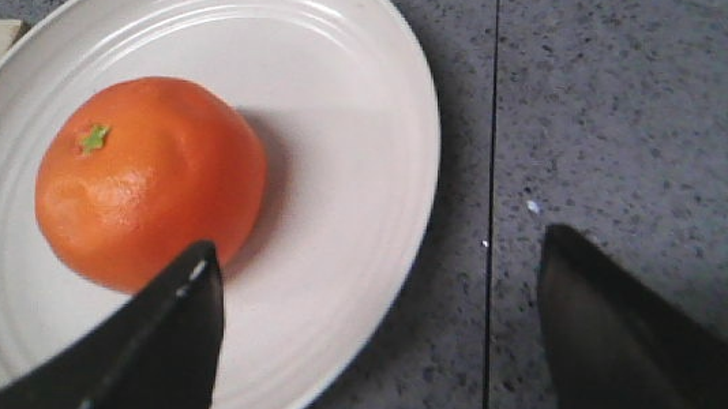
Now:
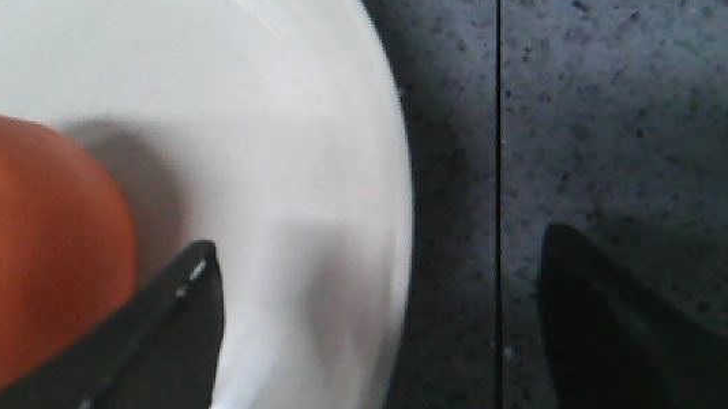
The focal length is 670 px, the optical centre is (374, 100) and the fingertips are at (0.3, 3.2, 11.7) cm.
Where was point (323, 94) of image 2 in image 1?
[384, 96]
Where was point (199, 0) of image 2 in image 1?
[303, 37]
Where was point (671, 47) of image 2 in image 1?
[602, 73]
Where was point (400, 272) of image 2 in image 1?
[427, 193]
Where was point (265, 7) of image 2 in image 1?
[347, 41]
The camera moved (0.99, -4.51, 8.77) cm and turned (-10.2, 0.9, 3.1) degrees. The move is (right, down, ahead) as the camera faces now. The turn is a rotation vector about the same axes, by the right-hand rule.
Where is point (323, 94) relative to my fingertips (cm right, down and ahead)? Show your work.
Same point in image 1: (384, 96)
Lens distortion: small
Corrected for the turn = (384, 96) rotated by (10.2, -0.9, -3.1) degrees = (370, -25)
Shift in y = -25 - 94 = -119 px
Pixels from centre = -25 - 100 = -125 px
Depth = (focal length * move down - pixels from centre * move ahead) / shift = (670 * (-4.51) - (-125) * 8.77) / (-119) = (-3021.7 - (-1096.25)) / (-119) = -1925.45 / (-119) = 16.2 cm
Right of the camera = (x - centre x) * depth / focal length = (323 - 374) * 16.2 / 670 = -1.2 cm
Down from the camera = (y - centre y) * depth / focal length = (94 - 100) * 16.2 / 670 = -0.1 cm
Offset = (right, down, depth) - fingertips = (-1.2, -0.1, 16.2) - (0.3, 3.2, 11.7) = (-1.5, -3.3, 4.5) cm
Between the fingers? no
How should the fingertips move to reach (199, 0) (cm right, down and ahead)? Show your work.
Same point in image 1: (303, 37)
Lens distortion: small
Corrected for the turn = (303, 37) rotated by (10.2, -0.9, -3.1) degrees = (283, -82)
Shift in x = 283 - 199 = 84 px
Pixels from centre = 283 - 374 = -91 px
Depth = (focal length * move right - pixels from centre * move ahead) / shift = (670 * 0.99 - (-91) * 8.77) / 84 = (663.3 - (-798.07)) / 84 = 1461.37 / 84 = 17.4 cm
Right of the camera = (x - centre x) * depth / focal length = (199 - 374) * 17.4 / 670 = -4.5 cm
Down from the camera = (y - centre y) * depth / focal length = (0 - 100) * 17.4 / 670 = -2.6 cm
Offset = (right, down, depth) - fingertips = (-4.5, -2.6, 17.4) - (0.3, 3.2, 11.7) = (-4.8, -5.8, 5.7) cm
Between the fingers? no
